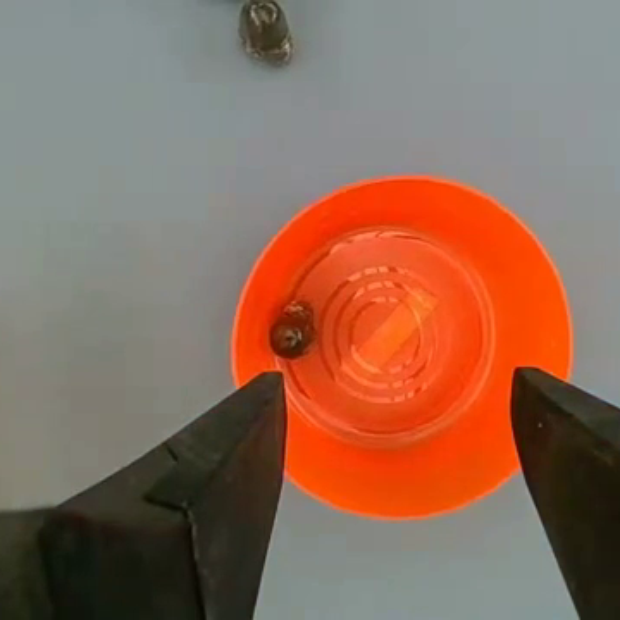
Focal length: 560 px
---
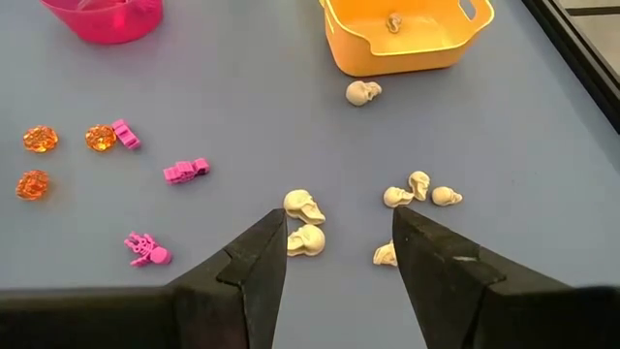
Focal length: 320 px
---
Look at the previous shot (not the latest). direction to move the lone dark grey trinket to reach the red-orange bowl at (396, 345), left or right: right
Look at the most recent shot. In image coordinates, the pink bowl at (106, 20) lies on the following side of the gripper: left.
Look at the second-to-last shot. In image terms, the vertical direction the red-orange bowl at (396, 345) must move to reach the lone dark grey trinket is up.
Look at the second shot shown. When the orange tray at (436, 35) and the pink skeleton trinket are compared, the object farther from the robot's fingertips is the orange tray.
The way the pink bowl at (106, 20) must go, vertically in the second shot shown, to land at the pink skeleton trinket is down.
